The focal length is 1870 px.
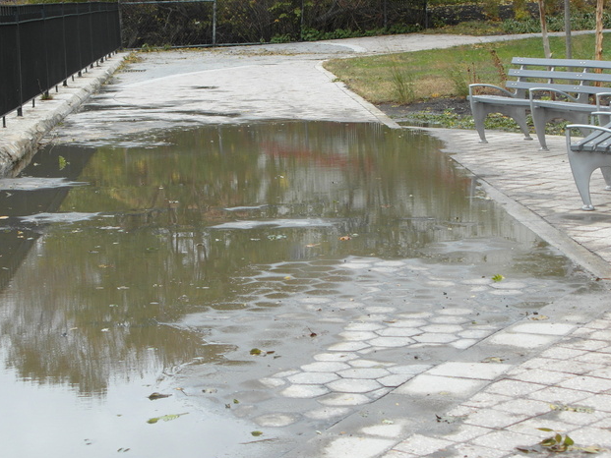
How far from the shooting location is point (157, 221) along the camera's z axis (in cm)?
1509

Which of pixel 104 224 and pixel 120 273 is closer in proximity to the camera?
pixel 120 273

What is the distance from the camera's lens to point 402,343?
958 cm

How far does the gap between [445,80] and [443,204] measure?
60.5 ft

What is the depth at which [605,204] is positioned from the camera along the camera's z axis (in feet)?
51.0

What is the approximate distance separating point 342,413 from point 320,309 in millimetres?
2745

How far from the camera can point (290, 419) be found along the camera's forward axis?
7844 mm

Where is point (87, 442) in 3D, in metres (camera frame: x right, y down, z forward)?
(-0.87, 0.85, 7.44)

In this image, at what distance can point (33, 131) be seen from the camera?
2385cm

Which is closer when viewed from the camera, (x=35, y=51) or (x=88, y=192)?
(x=88, y=192)

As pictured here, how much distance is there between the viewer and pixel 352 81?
36.8 m

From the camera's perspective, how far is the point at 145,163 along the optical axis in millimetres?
20310

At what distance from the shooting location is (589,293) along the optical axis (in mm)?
11069

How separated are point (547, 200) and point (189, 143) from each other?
311 inches

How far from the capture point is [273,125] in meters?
25.8

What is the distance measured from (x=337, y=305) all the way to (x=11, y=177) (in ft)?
29.6

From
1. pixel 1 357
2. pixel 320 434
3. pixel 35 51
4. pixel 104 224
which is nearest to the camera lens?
pixel 320 434

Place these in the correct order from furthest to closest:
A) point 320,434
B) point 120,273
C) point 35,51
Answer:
point 35,51, point 120,273, point 320,434

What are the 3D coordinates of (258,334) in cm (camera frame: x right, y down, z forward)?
(-25, 56, 987)

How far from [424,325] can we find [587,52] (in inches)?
1232

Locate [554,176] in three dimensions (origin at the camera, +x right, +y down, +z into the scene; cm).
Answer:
(243, -51, 1822)

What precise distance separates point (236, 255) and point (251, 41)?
4922cm

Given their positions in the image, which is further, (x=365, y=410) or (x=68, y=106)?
(x=68, y=106)
